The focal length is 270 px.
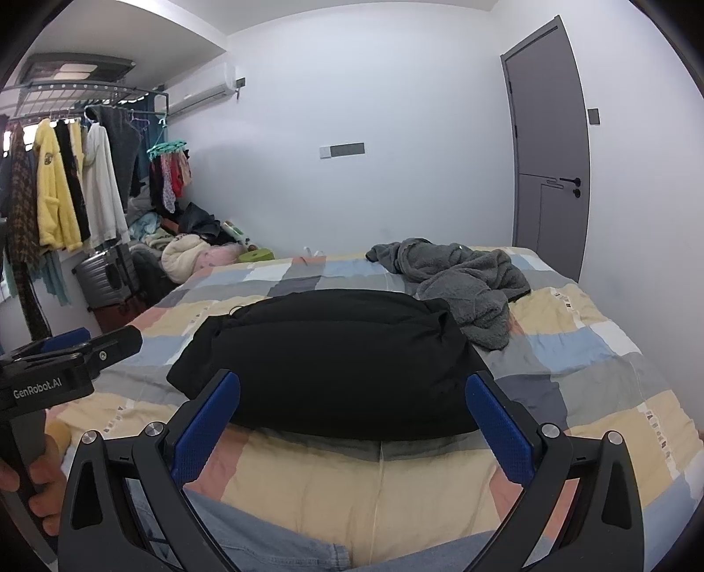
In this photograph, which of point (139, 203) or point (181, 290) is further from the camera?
point (139, 203)

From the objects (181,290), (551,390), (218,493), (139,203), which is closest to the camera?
(218,493)

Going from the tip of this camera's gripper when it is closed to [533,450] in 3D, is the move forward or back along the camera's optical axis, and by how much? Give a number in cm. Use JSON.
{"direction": "back", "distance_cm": 6.9}

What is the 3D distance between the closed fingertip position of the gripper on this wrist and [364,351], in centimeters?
25.1

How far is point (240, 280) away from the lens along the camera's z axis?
1105mm

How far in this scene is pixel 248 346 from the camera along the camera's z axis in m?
0.403

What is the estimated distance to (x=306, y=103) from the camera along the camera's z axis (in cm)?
167.5

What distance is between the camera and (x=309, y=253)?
7.213 ft

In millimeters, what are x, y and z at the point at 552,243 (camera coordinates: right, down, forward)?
(1351, -331, 1396)

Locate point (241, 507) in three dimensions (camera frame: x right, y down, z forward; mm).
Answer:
(-165, 329, 292)

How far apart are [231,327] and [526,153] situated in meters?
2.170

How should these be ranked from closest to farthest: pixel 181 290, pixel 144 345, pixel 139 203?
pixel 144 345, pixel 181 290, pixel 139 203

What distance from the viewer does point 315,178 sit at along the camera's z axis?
1943mm

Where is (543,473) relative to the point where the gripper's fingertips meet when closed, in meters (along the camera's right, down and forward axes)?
(0.054, 0.015, -0.081)

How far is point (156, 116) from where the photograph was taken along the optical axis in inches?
55.66

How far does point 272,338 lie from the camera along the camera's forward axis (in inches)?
16.00

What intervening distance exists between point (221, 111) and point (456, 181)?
2.027 m

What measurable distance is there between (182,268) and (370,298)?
5.927 ft

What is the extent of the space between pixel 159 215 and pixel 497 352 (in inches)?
93.59

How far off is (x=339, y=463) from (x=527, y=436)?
1.256 feet

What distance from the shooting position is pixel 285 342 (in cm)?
39.8

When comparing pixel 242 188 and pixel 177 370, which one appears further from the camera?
pixel 242 188

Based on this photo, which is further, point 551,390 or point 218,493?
point 551,390

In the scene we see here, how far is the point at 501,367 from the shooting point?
0.488m

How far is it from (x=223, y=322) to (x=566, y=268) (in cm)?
177.7

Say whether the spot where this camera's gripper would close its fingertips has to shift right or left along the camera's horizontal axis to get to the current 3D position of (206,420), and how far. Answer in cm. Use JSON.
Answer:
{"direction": "left", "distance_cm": 5.5}

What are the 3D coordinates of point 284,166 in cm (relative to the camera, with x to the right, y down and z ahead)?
(-50.9, -99.3, 190.8)
